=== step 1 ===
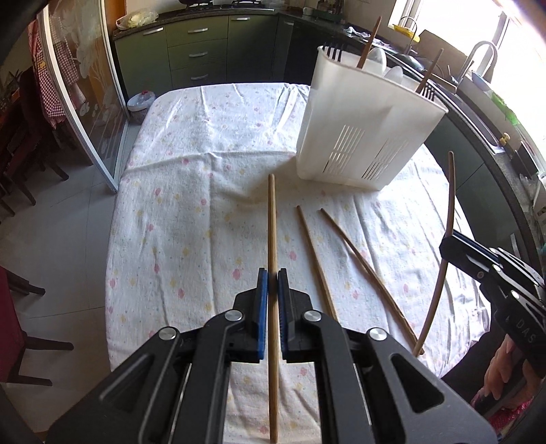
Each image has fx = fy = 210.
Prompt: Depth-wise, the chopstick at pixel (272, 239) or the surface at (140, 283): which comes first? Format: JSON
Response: {"result": "chopstick at pixel (272, 239)"}

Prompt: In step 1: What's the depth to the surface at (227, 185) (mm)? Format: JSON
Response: {"result_mm": 246}

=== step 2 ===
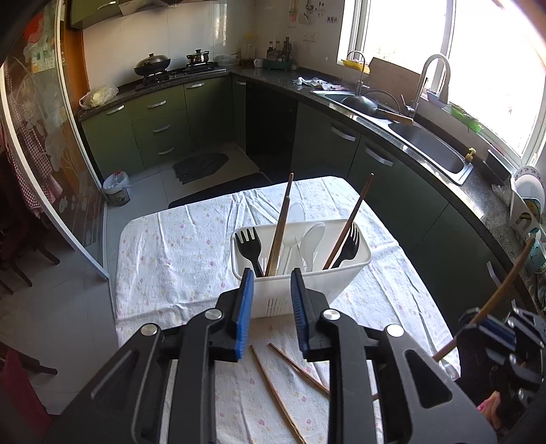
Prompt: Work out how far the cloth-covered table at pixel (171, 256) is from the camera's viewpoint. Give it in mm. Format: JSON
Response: {"result_mm": 365}

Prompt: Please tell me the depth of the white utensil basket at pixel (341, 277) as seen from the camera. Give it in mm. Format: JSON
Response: {"result_mm": 210}

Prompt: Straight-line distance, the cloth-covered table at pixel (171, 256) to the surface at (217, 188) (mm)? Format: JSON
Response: {"result_mm": 1257}

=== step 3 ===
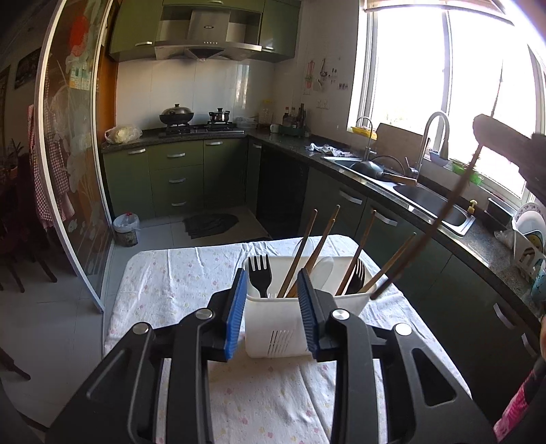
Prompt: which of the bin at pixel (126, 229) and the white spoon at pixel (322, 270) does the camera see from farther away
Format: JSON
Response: {"result": "bin"}

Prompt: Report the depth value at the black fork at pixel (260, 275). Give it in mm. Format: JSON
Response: {"result_mm": 232}

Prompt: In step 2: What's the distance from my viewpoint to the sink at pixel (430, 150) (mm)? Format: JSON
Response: {"result_mm": 754}

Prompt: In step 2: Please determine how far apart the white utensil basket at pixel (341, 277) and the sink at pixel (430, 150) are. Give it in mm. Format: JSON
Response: {"result_mm": 973}

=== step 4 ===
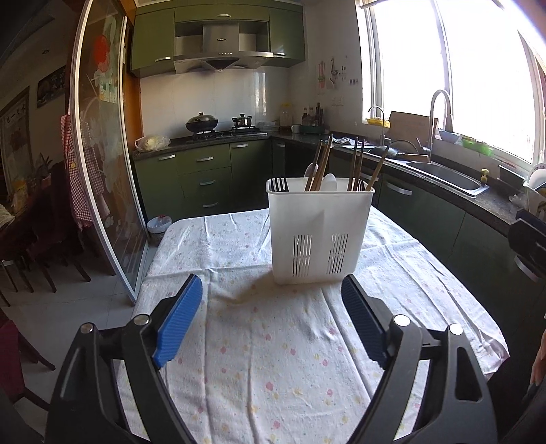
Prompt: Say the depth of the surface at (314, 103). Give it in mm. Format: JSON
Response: {"result_mm": 1906}

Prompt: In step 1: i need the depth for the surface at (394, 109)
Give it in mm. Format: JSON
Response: {"result_mm": 150}

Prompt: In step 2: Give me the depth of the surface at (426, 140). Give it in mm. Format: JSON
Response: {"result_mm": 760}

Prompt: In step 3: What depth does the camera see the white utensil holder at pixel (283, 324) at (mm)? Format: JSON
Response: {"result_mm": 207}

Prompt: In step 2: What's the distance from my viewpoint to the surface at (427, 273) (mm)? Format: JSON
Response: {"result_mm": 607}

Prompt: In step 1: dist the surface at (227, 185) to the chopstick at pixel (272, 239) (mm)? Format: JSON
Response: {"result_mm": 135}

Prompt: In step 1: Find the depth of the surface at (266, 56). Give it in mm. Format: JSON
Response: {"result_mm": 1386}

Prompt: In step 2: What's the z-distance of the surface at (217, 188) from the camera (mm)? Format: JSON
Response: {"result_mm": 1556}

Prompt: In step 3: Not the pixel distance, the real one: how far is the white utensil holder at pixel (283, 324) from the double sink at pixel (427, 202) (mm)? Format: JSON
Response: {"result_mm": 1045}

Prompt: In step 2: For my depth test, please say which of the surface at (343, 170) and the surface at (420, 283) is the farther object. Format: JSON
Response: {"result": "surface at (343, 170)"}

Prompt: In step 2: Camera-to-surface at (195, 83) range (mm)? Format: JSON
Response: {"result_mm": 1273}

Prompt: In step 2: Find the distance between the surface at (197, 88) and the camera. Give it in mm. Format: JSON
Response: {"result_mm": 1316}

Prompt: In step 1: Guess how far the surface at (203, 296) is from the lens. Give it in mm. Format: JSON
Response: {"result_mm": 184}

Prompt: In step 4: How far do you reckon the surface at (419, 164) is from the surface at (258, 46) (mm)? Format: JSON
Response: {"result_mm": 2064}

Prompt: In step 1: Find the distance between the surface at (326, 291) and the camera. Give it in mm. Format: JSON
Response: {"result_mm": 196}

